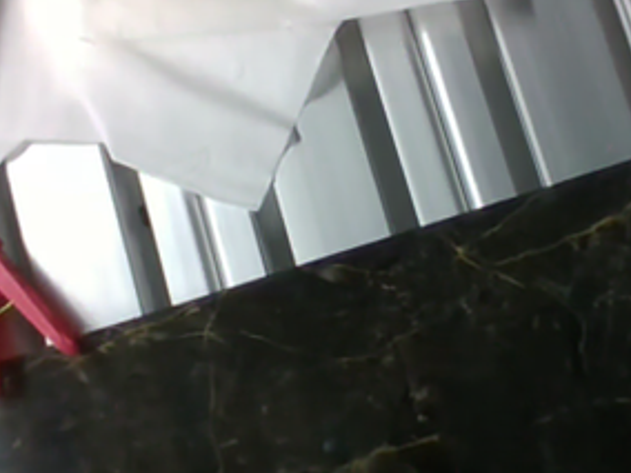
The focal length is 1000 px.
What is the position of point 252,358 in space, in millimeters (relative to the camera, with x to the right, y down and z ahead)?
(-19, 37, 300)

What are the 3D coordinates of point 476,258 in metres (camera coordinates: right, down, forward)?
(0.048, 0.007, 0.298)

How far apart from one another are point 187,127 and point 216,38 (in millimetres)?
29

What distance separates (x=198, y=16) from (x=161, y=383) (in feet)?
0.373

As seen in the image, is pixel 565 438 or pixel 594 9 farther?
pixel 594 9

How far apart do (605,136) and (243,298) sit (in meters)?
0.120

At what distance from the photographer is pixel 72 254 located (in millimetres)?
316

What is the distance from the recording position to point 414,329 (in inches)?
11.63

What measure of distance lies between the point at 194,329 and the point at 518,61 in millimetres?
129

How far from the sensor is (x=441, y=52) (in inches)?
12.39

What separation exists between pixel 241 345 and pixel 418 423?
0.191 ft

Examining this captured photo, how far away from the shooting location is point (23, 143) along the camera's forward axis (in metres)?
0.325

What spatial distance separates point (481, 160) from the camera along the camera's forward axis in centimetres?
30.5

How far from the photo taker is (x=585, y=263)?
11.53 inches

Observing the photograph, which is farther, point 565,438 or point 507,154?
point 507,154

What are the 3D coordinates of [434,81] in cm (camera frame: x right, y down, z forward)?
(3.7, -4.8, 31.3)

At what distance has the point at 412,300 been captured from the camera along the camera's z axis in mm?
298

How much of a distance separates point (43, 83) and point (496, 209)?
5.82 inches

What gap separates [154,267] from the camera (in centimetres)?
31.2

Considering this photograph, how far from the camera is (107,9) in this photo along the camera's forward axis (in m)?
0.320

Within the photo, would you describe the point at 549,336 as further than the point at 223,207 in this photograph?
No
